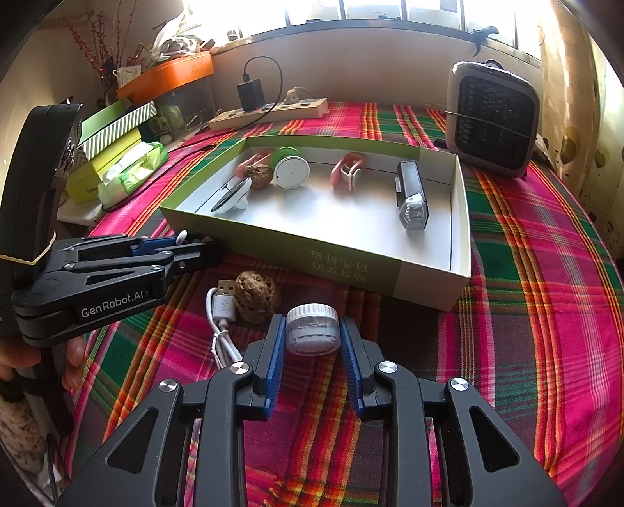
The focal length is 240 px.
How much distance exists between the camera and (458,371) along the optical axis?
4.03 inches

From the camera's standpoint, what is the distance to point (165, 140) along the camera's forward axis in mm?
482

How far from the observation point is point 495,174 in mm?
216

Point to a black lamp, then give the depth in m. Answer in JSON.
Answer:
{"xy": [412, 199], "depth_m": 0.155}

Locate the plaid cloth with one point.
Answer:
(527, 312)

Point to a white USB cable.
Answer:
(223, 312)

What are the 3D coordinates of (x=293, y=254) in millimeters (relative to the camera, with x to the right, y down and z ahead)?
(-10, -4, 145)

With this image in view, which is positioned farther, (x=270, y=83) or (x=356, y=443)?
(x=270, y=83)

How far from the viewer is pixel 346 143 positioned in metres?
0.218

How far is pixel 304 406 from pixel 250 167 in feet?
0.692

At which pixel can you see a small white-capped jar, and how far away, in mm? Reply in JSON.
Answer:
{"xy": [312, 334], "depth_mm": 105}

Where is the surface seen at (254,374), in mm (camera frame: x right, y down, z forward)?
(-19, 40, 76)

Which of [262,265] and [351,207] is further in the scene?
[351,207]

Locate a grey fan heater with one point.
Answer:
(493, 117)

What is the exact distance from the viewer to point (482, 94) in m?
0.159

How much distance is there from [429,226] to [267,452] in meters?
0.185

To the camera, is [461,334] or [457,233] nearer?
[461,334]

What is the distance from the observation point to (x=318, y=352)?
0.110 meters

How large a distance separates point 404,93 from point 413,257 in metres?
0.487

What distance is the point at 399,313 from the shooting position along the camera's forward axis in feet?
0.432

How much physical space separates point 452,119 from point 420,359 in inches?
10.26

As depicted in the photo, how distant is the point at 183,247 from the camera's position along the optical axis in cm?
13.9
